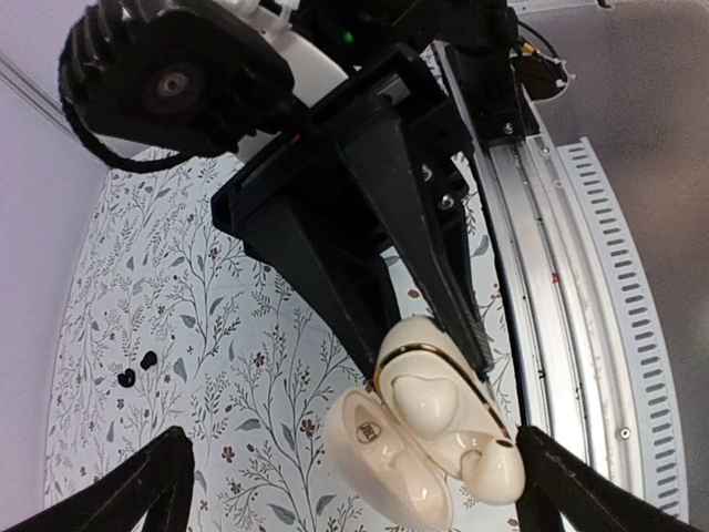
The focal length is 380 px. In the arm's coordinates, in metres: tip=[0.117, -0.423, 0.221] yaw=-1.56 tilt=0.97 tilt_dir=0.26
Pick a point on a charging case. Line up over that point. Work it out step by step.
Charging case: pixel (427, 432)
Where the gripper would land: (352, 452)
Gap right in the image ≈ 0.021 m
Gap up in the image ≈ 0.005 m
Image right, in the arm's axes = (cos(yaw), sin(yaw)) = (cos(-1.56), sin(-1.56)) = (0.011, -1.000)
Image up, in the arm's axes = (-sin(yaw), cos(yaw)) = (1.000, 0.011)
Move = gap right × image right + gap up × image up = 0.021 × (0.011, -1.000) + 0.005 × (1.000, 0.011) = (0.005, -0.021) m
New position = tip + move = (0.117, -0.423) + (0.005, -0.021) = (0.122, -0.444) m
Distance to move = √(0.005² + (-0.021)²) = 0.022 m
Already lined up (within 0.02 m)? 0.022 ≥ 0.02, so no
